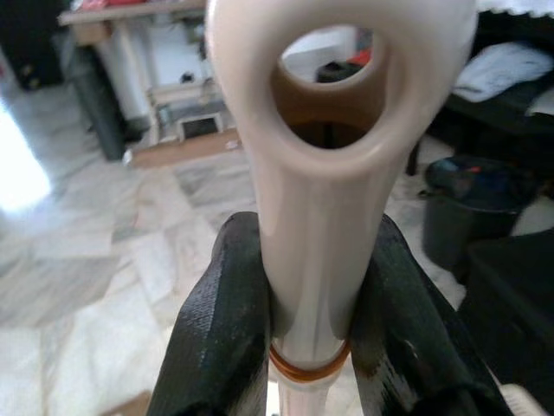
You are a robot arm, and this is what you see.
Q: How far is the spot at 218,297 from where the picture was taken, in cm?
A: About 6.3 centimeters
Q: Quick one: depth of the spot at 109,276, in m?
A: About 1.162 meters
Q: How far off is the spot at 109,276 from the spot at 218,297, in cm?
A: About 124.8 centimeters
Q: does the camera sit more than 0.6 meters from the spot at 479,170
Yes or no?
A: Yes
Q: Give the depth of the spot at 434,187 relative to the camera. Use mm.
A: About 956 millimeters
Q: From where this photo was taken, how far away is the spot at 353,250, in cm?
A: About 6.0 centimeters
